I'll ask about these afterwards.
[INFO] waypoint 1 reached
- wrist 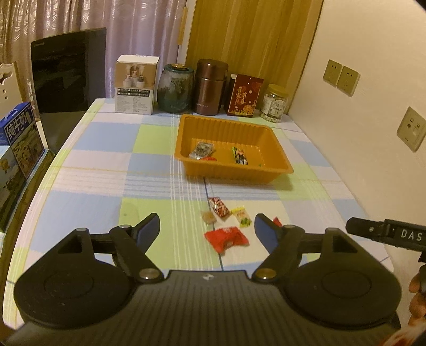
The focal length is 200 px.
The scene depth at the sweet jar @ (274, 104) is 72 cm.
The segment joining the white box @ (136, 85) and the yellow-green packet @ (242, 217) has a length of 50 cm.
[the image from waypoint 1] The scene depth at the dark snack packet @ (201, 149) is 50 cm.
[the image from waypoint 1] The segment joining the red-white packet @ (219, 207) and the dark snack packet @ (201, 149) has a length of 18 cm.
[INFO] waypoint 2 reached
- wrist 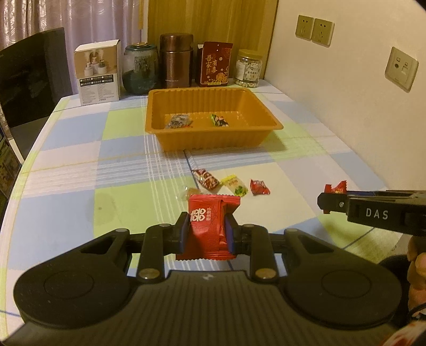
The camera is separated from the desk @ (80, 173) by 32 cm.
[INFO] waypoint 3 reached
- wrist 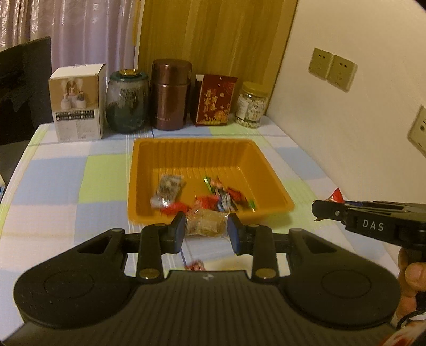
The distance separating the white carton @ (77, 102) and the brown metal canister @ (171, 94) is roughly 25 cm.
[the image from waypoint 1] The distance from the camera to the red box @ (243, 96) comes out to 69 cm.
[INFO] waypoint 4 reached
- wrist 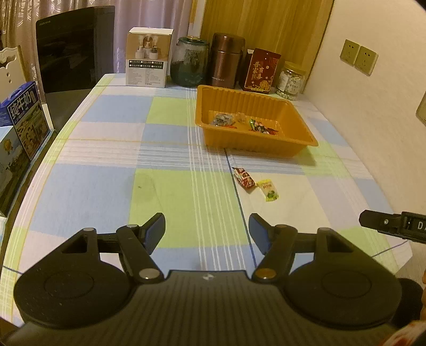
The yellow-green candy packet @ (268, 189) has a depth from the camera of 34 cm.
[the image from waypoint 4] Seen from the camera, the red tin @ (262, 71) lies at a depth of 63 cm.
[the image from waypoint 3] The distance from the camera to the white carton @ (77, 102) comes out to 38 cm.
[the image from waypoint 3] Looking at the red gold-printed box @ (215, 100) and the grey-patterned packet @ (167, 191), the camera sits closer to the grey-patterned packet.
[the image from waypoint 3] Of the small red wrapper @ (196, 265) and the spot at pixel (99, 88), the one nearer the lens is the small red wrapper @ (196, 265).
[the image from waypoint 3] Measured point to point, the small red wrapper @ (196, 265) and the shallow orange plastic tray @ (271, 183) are 21 cm apart.
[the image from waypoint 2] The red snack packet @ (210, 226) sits 14 cm from the camera.
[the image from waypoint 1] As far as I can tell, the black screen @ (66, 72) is 62 cm from the camera.
